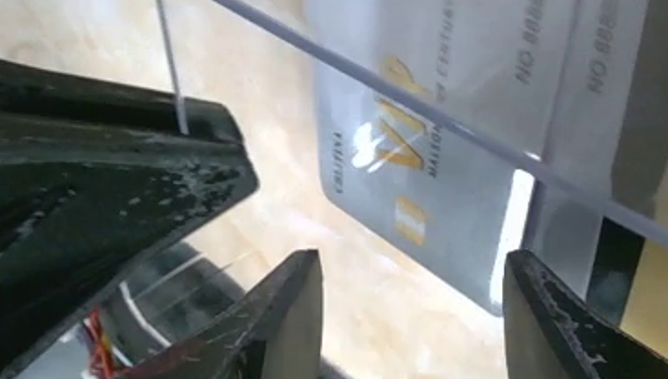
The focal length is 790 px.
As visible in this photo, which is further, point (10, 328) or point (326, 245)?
point (326, 245)

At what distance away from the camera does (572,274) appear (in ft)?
0.476

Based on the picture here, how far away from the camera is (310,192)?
0.223 metres

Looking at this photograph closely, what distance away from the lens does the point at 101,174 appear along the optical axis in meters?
0.148

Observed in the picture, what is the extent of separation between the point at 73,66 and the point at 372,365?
156 millimetres

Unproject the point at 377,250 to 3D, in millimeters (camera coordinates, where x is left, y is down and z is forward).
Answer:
(-12, 16, 213)

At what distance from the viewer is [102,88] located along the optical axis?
0.154 m

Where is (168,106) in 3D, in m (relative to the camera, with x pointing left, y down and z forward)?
(0.032, -0.016, 0.160)

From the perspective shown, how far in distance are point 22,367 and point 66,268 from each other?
19 millimetres

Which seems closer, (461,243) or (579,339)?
(579,339)

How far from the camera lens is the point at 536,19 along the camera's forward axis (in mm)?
124

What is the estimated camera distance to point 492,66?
131 mm

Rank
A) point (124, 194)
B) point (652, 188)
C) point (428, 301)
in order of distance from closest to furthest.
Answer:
point (652, 188) → point (124, 194) → point (428, 301)

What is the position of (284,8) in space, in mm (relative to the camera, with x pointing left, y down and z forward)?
(8, -33, 143)

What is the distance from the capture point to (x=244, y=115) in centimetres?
22.9

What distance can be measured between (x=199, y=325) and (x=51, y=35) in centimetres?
12.8

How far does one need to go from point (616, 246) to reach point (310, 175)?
0.333ft

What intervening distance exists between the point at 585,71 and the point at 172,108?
0.082 metres

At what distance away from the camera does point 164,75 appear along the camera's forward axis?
0.825 feet

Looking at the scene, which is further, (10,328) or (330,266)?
(330,266)

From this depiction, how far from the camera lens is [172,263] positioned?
13.17 inches

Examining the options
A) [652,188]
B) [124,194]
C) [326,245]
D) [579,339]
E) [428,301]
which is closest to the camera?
[579,339]
